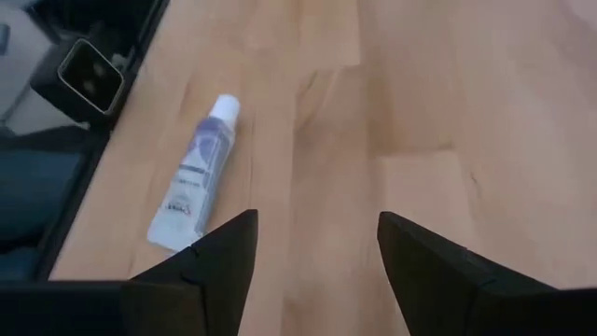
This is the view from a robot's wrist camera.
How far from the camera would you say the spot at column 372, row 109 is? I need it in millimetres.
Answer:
The spot at column 372, row 109 sits about 193 millimetres away.
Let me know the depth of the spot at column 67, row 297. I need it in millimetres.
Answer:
It's roughly 34 millimetres from the lens.
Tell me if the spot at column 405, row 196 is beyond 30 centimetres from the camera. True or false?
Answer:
false
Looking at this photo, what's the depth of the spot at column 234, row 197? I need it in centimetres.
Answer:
The camera is 18.3 centimetres from the spot at column 234, row 197.
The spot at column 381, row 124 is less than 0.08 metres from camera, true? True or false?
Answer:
false
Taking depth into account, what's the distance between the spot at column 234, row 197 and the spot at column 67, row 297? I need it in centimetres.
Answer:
About 14.9 centimetres apart.
